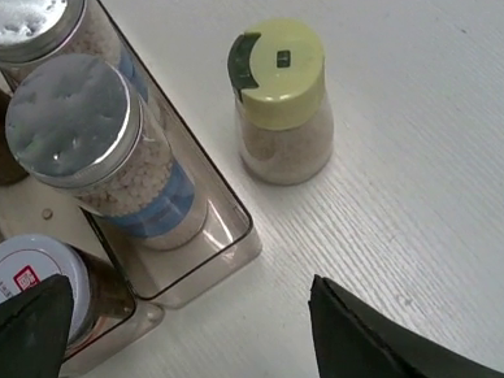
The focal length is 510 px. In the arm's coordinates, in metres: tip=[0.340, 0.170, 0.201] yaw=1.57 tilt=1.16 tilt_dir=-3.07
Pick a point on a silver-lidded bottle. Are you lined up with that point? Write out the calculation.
Silver-lidded bottle: at (83, 133)
Spot straight below the gripper: (252, 335)
Gap right in the picture ≈ -0.052 m
Gap up in the picture ≈ 0.069 m
Picture right, in the arm's axes = (cos(yaw), sin(yaw)) = (cos(1.57), sin(1.57)) = (0.001, 1.000)
Picture up, in the arm's axes = (-sin(yaw), cos(yaw)) = (-1.000, 0.001)
Move = gap right × picture right + gap up × picture up = -0.052 × (0.001, 1.000) + 0.069 × (-1.000, 0.001) = (-0.069, -0.052) m
Goal = tip + move = (0.340, 0.170) + (-0.069, -0.052) = (0.271, 0.118) m
Distance to move = √((-0.069)² + (-0.052)²) = 0.086 m
Lined up (within 0.02 m)? 0.086 ≥ 0.02, so no
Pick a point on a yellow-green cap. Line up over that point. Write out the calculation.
Yellow-green cap: at (277, 59)
Spot straight below the gripper: (252, 335)
Gap right in the picture ≈ 0.025 m
Gap up in the picture ≈ 0.124 m
Picture right, in the arm's axes = (cos(yaw), sin(yaw)) = (cos(1.57), sin(1.57)) = (0.001, 1.000)
Picture up, in the arm's axes = (-sin(yaw), cos(yaw)) = (-1.000, 0.001)
Move = gap right × picture right + gap up × picture up = 0.025 × (0.001, 1.000) + 0.124 × (-1.000, 0.001) = (-0.124, 0.025) m
Goal = tip + move = (0.340, 0.170) + (-0.124, 0.025) = (0.216, 0.195) m
Distance to move = √((-0.124)² + 0.025²) = 0.126 m
Lined up before the move (within 0.02 m)? 0.126 ≥ 0.02, so no
